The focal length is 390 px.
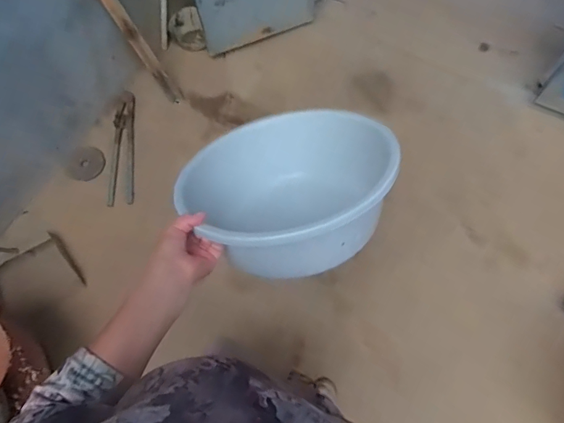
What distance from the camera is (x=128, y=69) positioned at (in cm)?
156.1

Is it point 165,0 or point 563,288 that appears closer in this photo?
point 563,288

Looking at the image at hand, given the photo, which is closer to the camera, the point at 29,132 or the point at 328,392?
the point at 328,392

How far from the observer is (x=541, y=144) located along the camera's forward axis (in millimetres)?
1654

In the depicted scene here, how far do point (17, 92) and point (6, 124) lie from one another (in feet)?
0.383

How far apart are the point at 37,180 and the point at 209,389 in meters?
1.514

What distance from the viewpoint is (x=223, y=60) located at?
176.1 centimetres

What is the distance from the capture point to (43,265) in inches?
57.90

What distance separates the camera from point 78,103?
150.1 cm

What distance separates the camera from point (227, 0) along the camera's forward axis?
149.8cm

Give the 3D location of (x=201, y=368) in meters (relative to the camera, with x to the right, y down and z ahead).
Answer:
(-0.064, 0.125, 0.316)

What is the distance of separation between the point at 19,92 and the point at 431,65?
1647 mm

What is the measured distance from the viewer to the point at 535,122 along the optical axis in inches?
65.13

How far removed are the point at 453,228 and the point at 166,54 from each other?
56.73 inches

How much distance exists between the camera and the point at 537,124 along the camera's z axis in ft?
5.420

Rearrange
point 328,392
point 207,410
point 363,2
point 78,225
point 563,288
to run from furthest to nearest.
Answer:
point 363,2 → point 78,225 → point 563,288 → point 328,392 → point 207,410

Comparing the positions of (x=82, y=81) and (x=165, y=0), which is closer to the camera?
(x=82, y=81)

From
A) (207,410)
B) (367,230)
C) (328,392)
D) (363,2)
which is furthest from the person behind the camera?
(363,2)

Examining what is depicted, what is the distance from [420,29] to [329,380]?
1.573m

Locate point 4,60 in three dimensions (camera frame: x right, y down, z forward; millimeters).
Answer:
(-847, -463, 1207)

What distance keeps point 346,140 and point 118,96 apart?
3.968 ft

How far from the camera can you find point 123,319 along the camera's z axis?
1.396 feet

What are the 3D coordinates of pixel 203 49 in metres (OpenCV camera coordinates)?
(-0.351, -0.724, 1.760)
